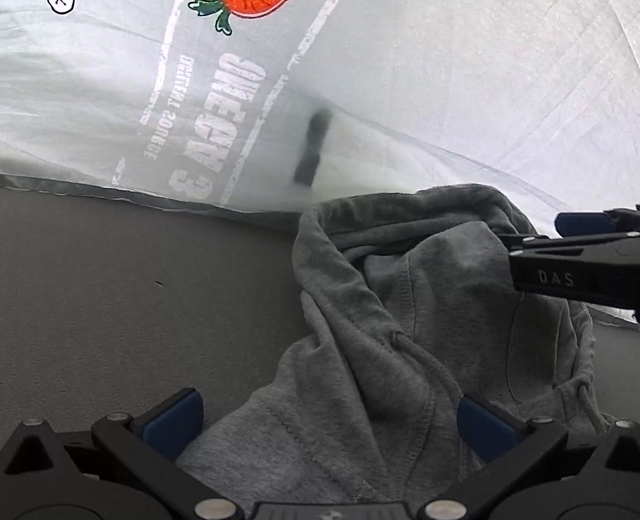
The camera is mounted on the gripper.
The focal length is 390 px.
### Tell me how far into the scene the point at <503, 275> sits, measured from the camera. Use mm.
The depth is 176 millimetres.

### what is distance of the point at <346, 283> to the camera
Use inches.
I'd estimate 6.9 inches.

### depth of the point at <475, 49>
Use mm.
The point at <475, 49> sits about 173 millimetres away.

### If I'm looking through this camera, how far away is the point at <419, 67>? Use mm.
The depth is 183 millimetres.

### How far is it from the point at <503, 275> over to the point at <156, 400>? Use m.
Close to 0.169 metres.

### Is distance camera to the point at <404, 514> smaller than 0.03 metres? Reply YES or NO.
NO

